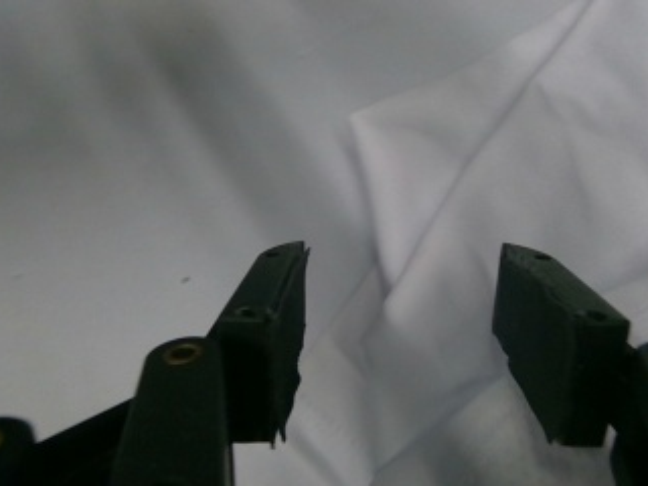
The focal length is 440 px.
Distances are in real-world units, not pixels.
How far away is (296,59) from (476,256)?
0.102m

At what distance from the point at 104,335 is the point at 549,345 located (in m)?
0.138

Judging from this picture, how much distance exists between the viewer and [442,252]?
133 millimetres

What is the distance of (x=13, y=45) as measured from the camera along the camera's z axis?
211mm

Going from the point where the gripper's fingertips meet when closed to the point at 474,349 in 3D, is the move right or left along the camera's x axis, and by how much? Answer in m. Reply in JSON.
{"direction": "right", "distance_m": 0.025}

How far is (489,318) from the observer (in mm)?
124

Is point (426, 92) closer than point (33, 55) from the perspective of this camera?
Yes

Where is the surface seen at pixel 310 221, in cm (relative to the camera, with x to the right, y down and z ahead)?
(-0.4, -0.7, 14.7)

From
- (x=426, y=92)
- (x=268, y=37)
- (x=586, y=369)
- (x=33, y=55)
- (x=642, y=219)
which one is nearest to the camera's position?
(x=586, y=369)

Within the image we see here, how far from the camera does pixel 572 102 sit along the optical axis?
139 mm

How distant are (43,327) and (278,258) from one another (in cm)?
11.2

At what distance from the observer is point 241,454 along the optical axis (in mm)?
128

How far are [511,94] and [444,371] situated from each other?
0.311 feet

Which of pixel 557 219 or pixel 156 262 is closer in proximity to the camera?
pixel 557 219

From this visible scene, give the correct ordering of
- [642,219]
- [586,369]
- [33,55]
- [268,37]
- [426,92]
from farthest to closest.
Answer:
[33,55]
[268,37]
[426,92]
[642,219]
[586,369]

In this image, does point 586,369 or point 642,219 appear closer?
point 586,369

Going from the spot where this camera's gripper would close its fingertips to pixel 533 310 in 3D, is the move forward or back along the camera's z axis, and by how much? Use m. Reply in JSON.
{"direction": "back", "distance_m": 0.038}

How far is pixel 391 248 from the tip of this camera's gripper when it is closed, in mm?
26

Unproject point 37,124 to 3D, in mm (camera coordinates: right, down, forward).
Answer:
(-118, -49, 191)

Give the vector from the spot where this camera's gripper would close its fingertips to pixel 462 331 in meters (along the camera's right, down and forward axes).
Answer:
(0.023, 0.019, 0.013)

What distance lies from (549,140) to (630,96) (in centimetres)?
3.0

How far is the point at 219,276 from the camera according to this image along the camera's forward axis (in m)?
0.148

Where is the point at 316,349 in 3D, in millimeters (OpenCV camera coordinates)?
(-2, 32, 133)

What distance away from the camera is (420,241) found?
0.135 metres

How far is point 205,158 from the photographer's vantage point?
165mm

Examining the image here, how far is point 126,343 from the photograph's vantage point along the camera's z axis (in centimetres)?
14.8

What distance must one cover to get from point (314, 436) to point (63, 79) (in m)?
0.180
